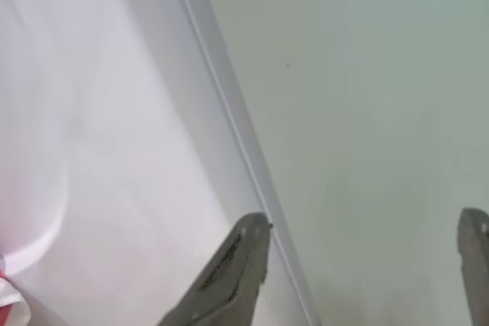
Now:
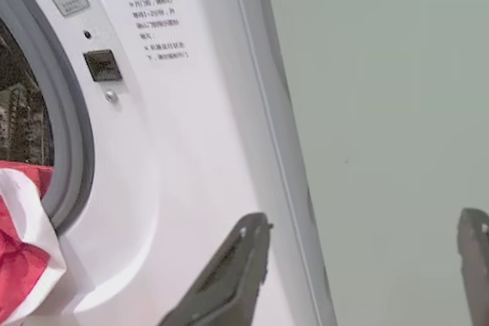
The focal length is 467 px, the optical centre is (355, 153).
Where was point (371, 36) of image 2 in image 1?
out of view
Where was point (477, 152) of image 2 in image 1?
[461, 44]
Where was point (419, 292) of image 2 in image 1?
[398, 232]
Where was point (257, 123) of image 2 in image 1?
[168, 24]
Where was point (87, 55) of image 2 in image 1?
out of view
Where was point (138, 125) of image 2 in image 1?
[24, 40]
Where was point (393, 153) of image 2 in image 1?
[351, 53]
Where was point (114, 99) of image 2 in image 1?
out of view
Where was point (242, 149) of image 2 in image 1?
[152, 60]
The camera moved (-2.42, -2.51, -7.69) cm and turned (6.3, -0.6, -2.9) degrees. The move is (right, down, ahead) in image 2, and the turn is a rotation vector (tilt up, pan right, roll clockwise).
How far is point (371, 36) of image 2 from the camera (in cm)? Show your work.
Match in image 1: out of view, so can't triangulate
Depth ≈ 28.1 cm
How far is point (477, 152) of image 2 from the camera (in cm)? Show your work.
Match in image 1: (461, 44)
Lens distortion: small
With the camera's turn undone = (461, 44) rotated by (-6.3, 0.6, 2.9) degrees = (468, 102)
Shift in y = 102 - 152 = -50 px
Pixels from centre = 102 - 153 = -51 px
Depth = (focal length * move down - pixels from centre * move ahead) / shift = (467 * (-2.51) - (-51) * (-7.69)) / (-50) = (-1172.17 - 392.19) / (-50) = -1564.36 / (-50) = 31.3 cm
